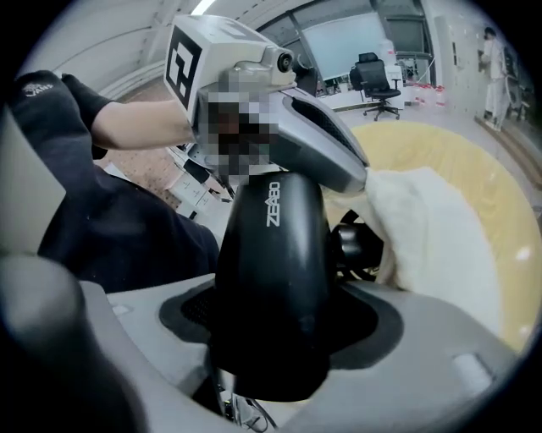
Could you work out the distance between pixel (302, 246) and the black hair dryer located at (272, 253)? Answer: approximately 2.5cm
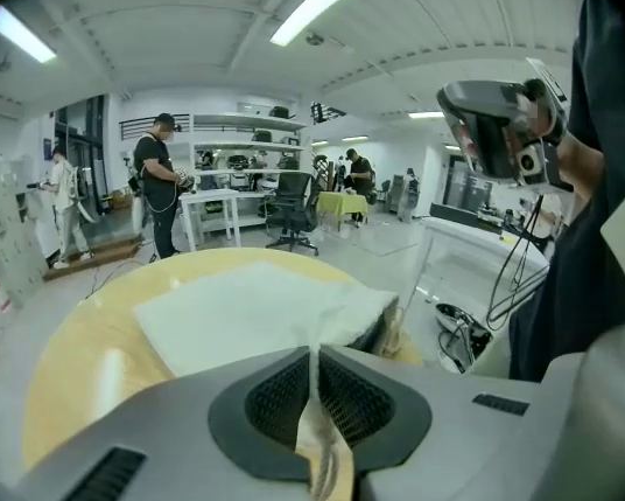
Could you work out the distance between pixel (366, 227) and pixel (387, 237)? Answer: approximately 70.5cm
